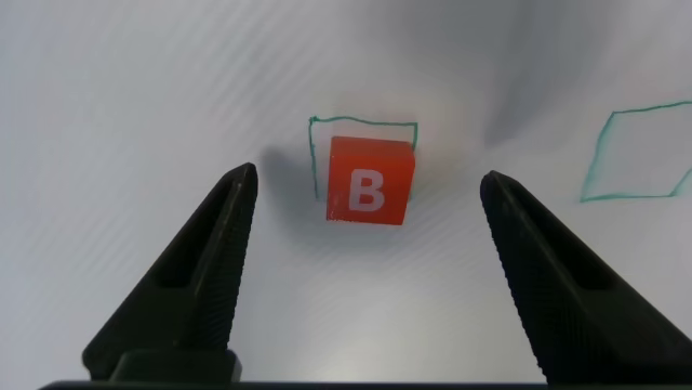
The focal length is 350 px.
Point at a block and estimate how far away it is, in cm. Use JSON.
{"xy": [371, 163], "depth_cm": 12.3}
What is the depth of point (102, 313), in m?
0.191
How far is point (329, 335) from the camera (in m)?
0.198
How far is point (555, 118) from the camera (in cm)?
12.8
